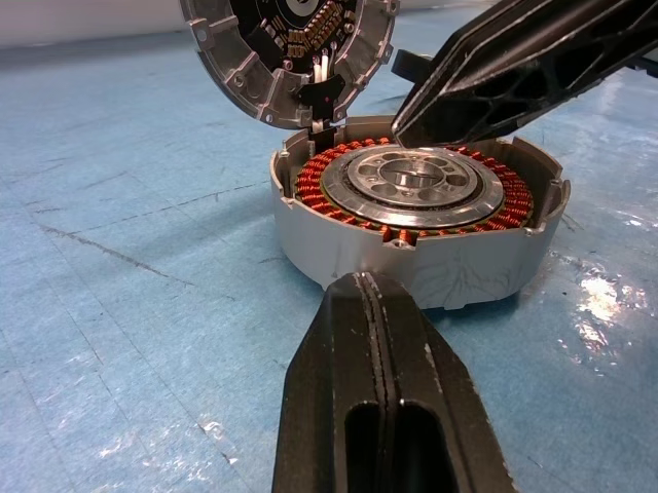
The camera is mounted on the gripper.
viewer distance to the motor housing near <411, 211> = 4.7 inches
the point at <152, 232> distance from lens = 6.3 inches
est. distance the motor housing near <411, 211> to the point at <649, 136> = 8.9 inches
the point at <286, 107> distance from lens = 5.8 inches
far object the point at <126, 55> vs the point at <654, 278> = the point at <126, 55>
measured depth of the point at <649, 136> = 9.7 inches
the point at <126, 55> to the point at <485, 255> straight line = 16.4 inches
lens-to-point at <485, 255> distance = 4.3 inches
